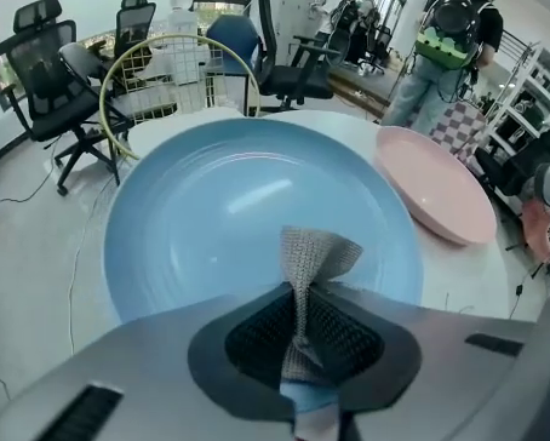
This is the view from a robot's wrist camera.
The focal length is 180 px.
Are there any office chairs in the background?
Yes, there are.
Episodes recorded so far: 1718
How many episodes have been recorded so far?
1718 episodes
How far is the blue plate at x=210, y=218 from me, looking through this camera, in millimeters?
167 millimetres.
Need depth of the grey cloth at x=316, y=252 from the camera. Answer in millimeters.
100 millimetres.
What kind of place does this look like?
An office or workshop-like room.
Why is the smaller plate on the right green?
It isn't green; it's pink.
